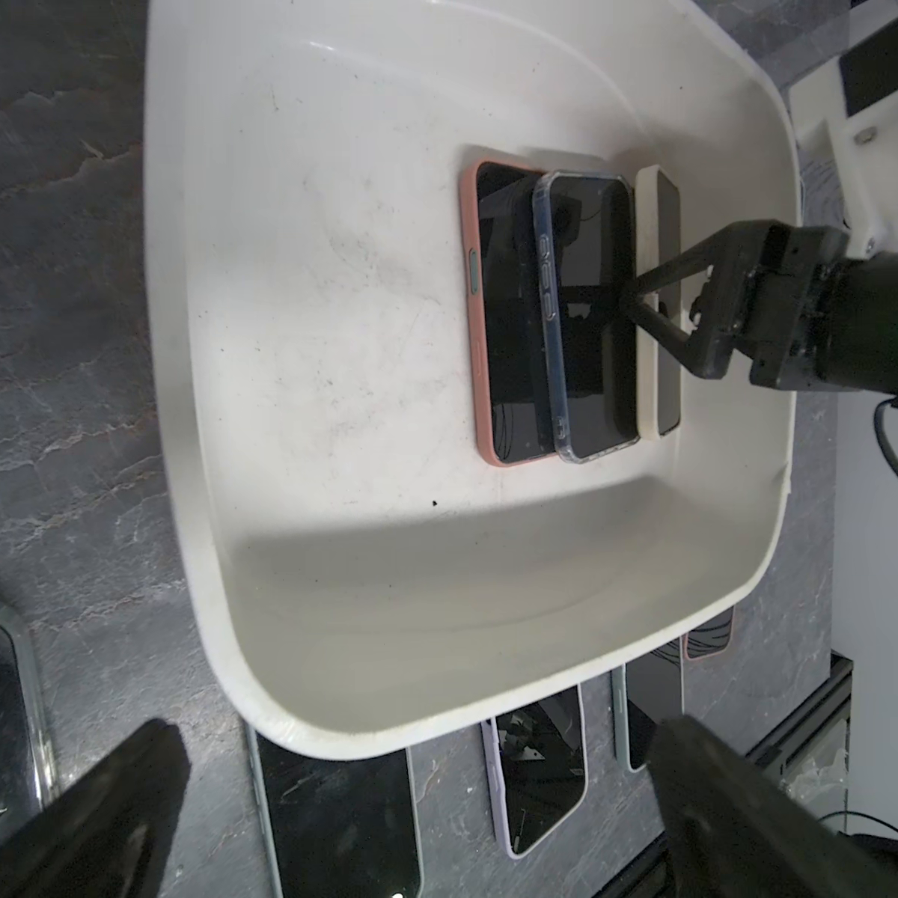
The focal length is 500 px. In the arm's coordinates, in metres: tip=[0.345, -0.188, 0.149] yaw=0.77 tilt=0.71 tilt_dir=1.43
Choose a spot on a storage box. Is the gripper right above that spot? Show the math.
Storage box: at (325, 326)
Going straight down, the gripper lands at: (230, 567)
Gap right in the image ≈ 0.042 m
Gap up in the image ≈ 0.096 m
Image right, in the arm's axes = (cos(yaw), sin(yaw)) = (cos(0.77), sin(0.77)) = (0.718, 0.696)
Image up, in the arm's axes = (-sin(yaw), cos(yaw)) = (-0.696, 0.718)
Move = gap right × image right + gap up × image up = 0.042 × (0.718, 0.696) + 0.096 × (-0.696, 0.718) = (-0.037, 0.098) m
New position = tip + move = (0.345, -0.188) + (-0.037, 0.098) = (0.308, -0.090) m
Length of the move = √((-0.037)² + 0.098²) = 0.105 m
Lined up (within 0.02 m)? 0.105 ≥ 0.02, so no
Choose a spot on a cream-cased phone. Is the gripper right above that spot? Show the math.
Cream-cased phone: at (648, 226)
Going straight down, the gripper lands at: (230, 567)
Gap right in the image ≈ 0.227 m
Gap up in the image ≈ 0.161 m
Image right, in the arm's axes = (cos(yaw), sin(yaw)) = (cos(0.77), sin(0.77)) = (0.718, 0.696)
Image up, in the arm's axes = (-sin(yaw), cos(yaw)) = (-0.696, 0.718)
Move = gap right × image right + gap up × image up = 0.227 × (0.718, 0.696) + 0.161 × (-0.696, 0.718) = (0.051, 0.274) m
New position = tip + move = (0.345, -0.188) + (0.051, 0.274) = (0.396, 0.086) m
Length of the move = √(0.051² + 0.274²) = 0.279 m
Lined up (within 0.02 m)? 0.279 ≥ 0.02, so no
